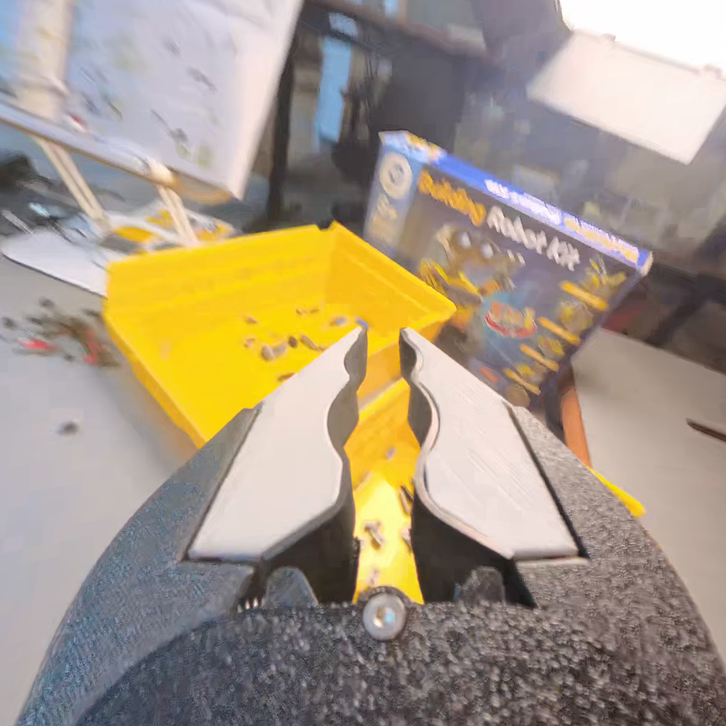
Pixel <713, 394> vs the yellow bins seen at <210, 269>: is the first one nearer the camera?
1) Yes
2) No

2)

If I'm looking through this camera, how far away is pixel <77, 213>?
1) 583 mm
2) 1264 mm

1)

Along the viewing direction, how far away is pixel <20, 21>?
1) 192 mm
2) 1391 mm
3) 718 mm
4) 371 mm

4)

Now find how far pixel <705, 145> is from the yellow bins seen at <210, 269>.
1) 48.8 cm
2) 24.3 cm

1)

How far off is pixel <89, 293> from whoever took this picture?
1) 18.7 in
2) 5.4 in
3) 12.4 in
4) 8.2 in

1)

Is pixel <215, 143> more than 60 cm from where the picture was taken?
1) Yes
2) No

2)

